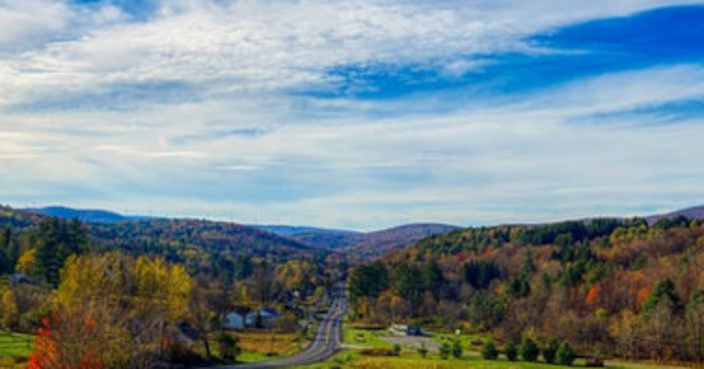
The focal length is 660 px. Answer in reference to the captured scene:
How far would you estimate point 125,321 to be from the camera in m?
55.5

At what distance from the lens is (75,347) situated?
43400 mm

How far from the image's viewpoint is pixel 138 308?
76770mm

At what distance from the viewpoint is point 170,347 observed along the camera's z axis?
8042 cm

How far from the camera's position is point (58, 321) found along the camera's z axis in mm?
46904

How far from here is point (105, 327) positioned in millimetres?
45244

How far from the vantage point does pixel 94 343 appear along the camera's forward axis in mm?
43912
